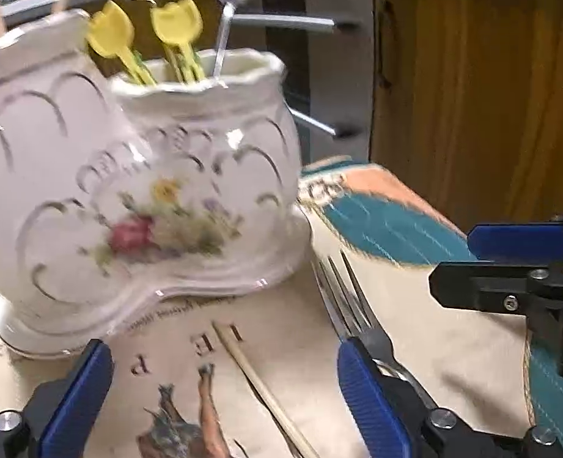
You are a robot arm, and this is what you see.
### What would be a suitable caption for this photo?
A robot gripper reaches over a patterned tabletop with a floral ceramic holder and some utensils.

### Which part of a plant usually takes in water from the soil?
The roots

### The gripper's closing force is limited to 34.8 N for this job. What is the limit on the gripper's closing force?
34.8 N

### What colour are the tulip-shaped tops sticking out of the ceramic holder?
Yellow

### Distance between the white ceramic two-pot holder @ (117, 192) and the steel fork @ (355, 315) please
Measure in cm. No need to be exact. Spell it out.
Thirteen centimetres

### Identify the one closer to the camera: the steel fork @ (355, 315) or the white ceramic two-pot holder @ (117, 192).
The white ceramic two-pot holder

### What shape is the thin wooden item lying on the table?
Long, straight stick

